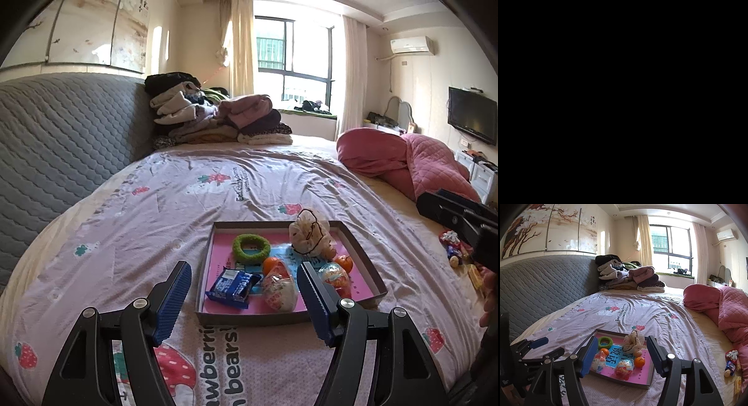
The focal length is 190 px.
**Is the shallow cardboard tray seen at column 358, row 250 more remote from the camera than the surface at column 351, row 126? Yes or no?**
no

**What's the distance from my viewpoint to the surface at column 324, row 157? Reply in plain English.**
About 913 mm from the camera.

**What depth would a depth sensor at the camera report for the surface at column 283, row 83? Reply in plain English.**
2855 mm.

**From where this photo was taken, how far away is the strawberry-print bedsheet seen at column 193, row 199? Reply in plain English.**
It's about 541 mm away.

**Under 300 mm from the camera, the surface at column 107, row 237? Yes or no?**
no

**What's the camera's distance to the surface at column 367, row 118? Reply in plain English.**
Roughly 2485 mm from the viewpoint.

